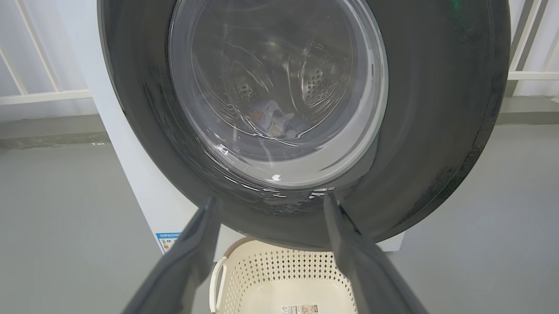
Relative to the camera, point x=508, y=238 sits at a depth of 62.1 cm.
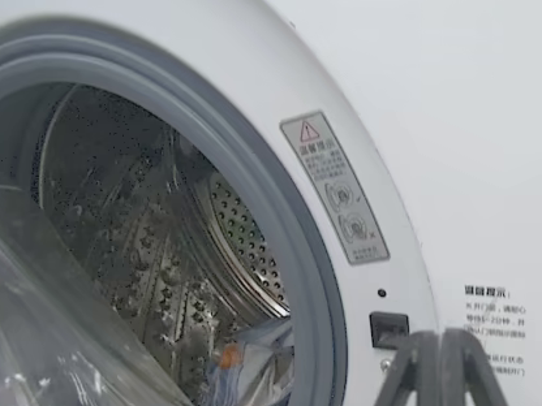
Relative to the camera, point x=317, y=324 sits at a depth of 32.3 cm.
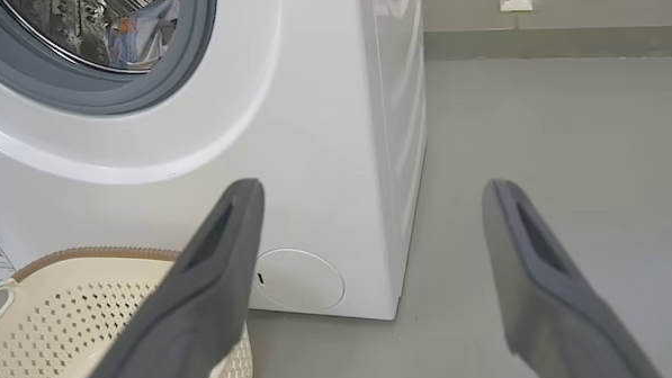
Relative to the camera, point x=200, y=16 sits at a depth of 44.8 cm.
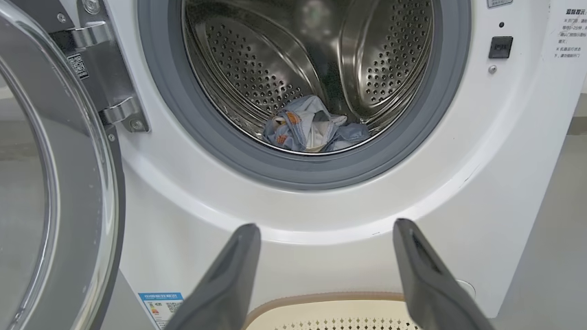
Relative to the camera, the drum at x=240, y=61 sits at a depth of 66.5 cm.
